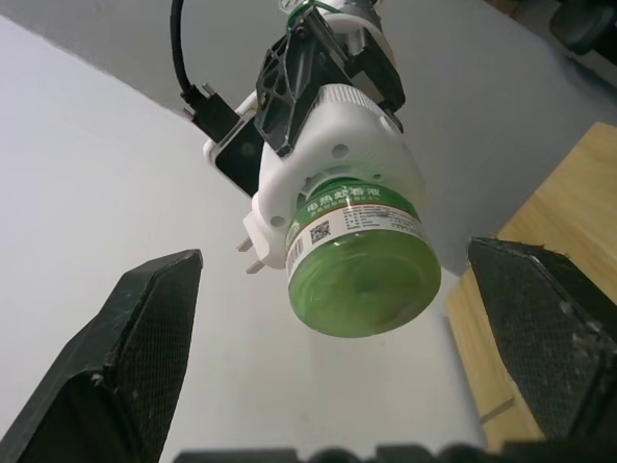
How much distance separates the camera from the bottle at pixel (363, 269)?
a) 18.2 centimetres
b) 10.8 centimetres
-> b)
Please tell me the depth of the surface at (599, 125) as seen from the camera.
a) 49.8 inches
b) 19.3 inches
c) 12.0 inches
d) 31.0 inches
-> b)
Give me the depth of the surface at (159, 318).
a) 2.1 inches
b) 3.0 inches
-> b)
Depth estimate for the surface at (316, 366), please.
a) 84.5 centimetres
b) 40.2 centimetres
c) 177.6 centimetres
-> b)
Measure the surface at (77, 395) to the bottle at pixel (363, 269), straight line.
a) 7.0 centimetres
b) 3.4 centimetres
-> a)
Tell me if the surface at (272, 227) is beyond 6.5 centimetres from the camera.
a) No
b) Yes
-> b)
